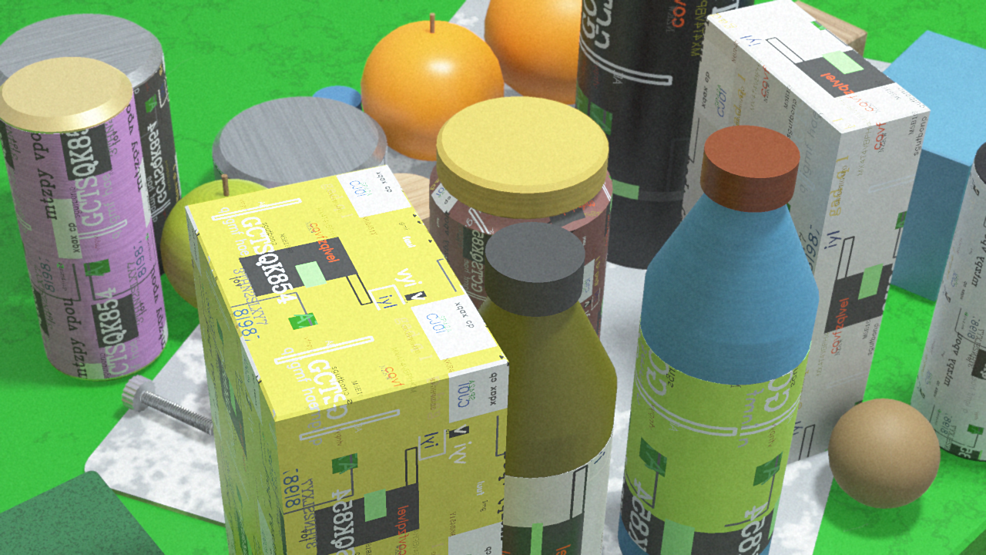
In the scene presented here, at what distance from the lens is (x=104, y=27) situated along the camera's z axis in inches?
26.65

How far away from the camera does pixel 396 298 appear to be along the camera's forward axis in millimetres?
425

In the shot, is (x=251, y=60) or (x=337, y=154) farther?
(x=251, y=60)

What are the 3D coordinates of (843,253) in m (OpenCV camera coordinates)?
(0.129, -0.009, 0.558)

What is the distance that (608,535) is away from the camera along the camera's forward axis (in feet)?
1.94

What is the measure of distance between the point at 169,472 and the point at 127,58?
0.591ft

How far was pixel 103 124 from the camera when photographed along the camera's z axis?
1.905ft

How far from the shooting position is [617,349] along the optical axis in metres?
0.68

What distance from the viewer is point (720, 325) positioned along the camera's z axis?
1.603 ft

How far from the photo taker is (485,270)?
1.499 ft

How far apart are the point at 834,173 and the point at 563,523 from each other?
15.5 cm

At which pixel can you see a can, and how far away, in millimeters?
[84, 216], 599 millimeters

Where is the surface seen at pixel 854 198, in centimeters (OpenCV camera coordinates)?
(12.9, -2.8, 54.3)

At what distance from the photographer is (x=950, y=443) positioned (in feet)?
2.05

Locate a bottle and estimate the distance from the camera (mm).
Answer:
[550, 392], 463 mm

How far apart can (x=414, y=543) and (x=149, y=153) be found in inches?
11.71

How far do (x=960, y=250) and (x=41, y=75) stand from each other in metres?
0.36

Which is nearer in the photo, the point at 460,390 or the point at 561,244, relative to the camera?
the point at 460,390
